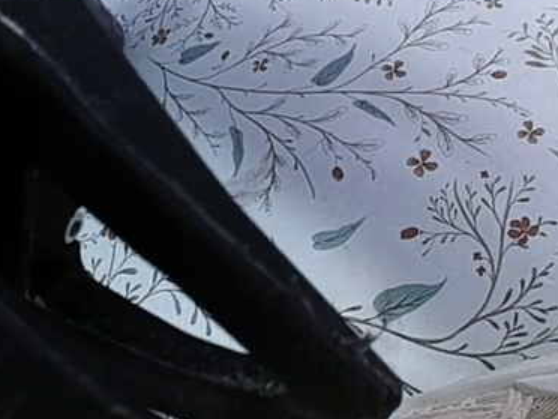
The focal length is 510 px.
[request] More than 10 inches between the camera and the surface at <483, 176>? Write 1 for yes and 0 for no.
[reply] 0
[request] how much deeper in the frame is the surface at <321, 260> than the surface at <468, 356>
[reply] 1.8 inches
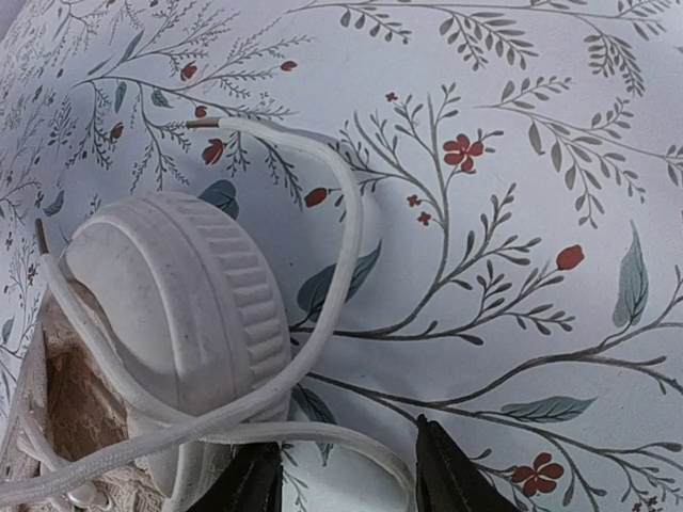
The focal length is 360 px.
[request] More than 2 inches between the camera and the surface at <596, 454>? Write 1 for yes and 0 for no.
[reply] 1
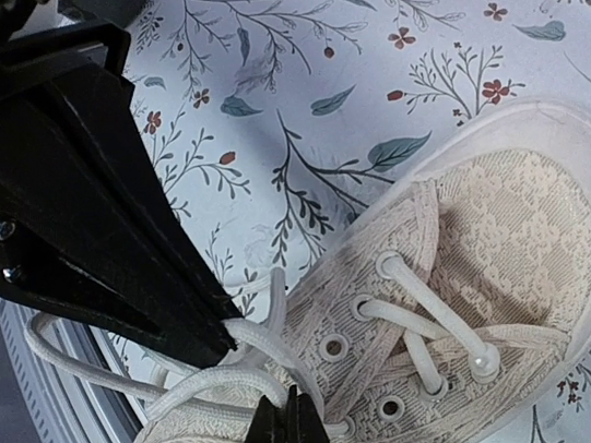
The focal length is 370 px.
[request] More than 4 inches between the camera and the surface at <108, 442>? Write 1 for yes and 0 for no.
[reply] 1
